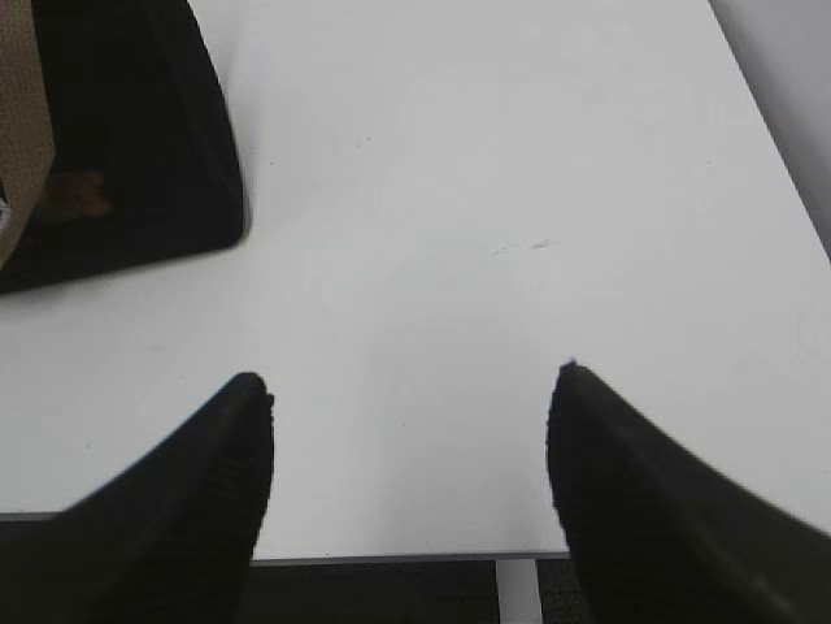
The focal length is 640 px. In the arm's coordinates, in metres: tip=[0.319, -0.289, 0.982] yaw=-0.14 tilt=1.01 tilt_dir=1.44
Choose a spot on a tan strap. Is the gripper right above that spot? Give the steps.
Tan strap: at (27, 150)
Spot straight below the gripper: (413, 596)
Offset right in the image ≈ -0.183 m
Offset up in the image ≈ 0.182 m
Image right, in the arm's axes = (cos(yaw), sin(yaw)) = (cos(-0.14), sin(-0.14)) = (0.990, -0.140)
Image up, in the arm's axes = (-sin(yaw), cos(yaw)) = (0.140, 0.990)
Move = offset right × image right + offset up × image up = -0.183 × (0.990, -0.140) + 0.182 × (0.140, 0.990) = (-0.156, 0.206) m
Goal = tip + move = (0.319, -0.289) + (-0.156, 0.206) = (0.163, -0.083) m
Distance to move = √((-0.156)² + 0.206²) = 0.258 m
Lined up (within 0.02 m)? 0.258 ≥ 0.02, so no
